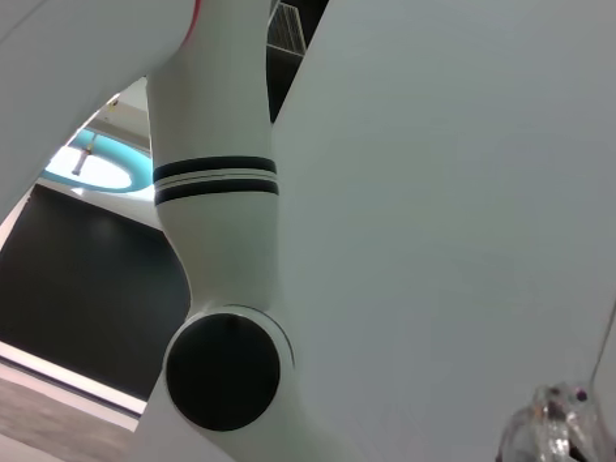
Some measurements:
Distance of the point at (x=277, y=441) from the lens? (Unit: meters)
Roughly 0.432 m.

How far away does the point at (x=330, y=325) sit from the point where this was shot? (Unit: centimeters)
Depth: 76.2 cm.

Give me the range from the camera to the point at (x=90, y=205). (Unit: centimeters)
Maybe 353.4 cm.

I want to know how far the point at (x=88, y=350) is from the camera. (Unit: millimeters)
Approximately 3395 mm.

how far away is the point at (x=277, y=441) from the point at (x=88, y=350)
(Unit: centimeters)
It's about 312.0 cm.

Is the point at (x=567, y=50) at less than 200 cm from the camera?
yes

